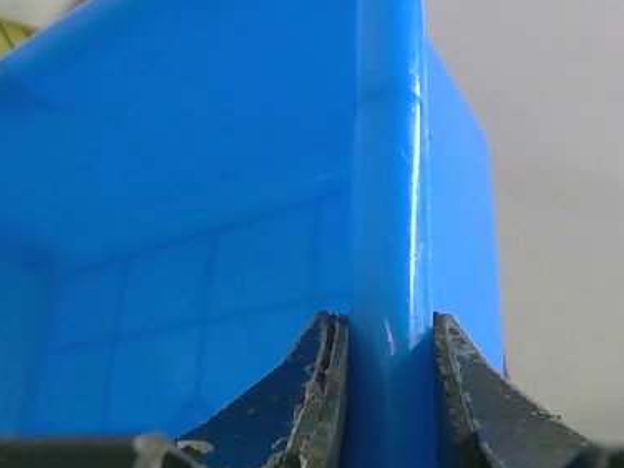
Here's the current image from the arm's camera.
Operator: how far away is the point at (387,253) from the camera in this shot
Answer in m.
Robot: 0.134 m
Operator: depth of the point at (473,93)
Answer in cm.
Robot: 75.5 cm
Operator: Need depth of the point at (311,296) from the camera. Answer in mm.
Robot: 269 mm
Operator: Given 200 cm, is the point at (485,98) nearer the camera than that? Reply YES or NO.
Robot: YES
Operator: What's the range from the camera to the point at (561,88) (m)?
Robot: 0.715 m
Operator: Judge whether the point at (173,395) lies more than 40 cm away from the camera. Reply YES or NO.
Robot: NO
